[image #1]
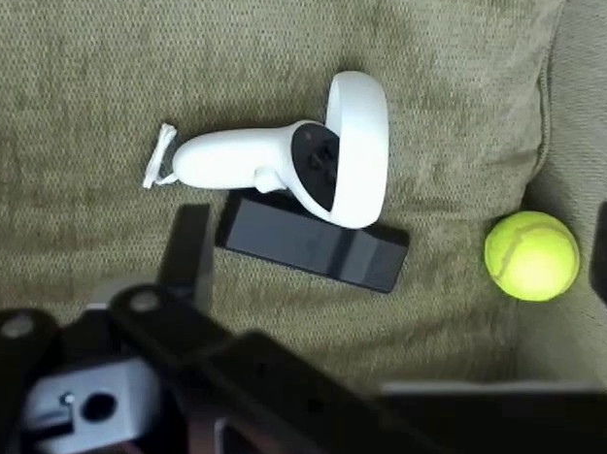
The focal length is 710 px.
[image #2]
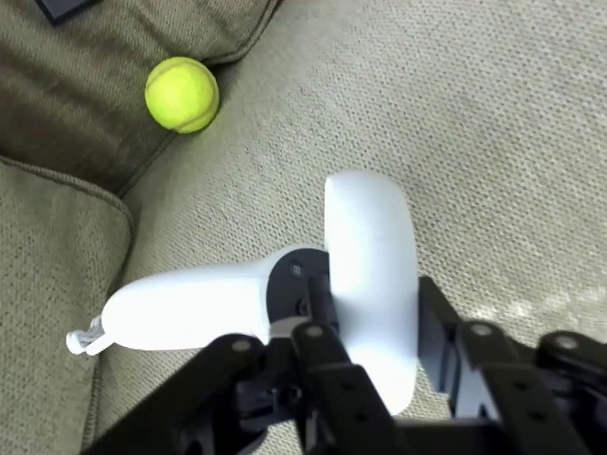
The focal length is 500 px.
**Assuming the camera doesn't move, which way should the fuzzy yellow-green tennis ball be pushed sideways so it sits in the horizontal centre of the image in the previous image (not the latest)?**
Left

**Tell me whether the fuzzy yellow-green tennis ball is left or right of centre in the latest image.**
Left

